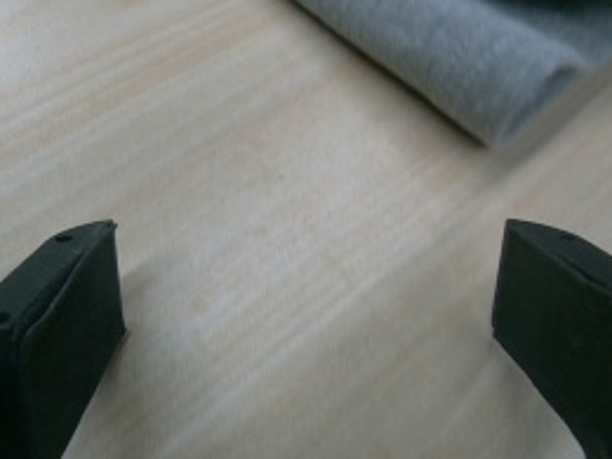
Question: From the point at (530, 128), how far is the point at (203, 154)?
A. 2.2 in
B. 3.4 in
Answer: B

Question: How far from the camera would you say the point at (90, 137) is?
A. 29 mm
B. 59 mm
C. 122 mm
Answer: C

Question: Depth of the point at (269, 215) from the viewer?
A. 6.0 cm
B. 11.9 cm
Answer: B

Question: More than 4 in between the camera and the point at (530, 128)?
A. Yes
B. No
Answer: A

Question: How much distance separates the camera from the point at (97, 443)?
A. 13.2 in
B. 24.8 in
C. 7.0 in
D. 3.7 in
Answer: D

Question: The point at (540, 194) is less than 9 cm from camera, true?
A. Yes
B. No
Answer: B

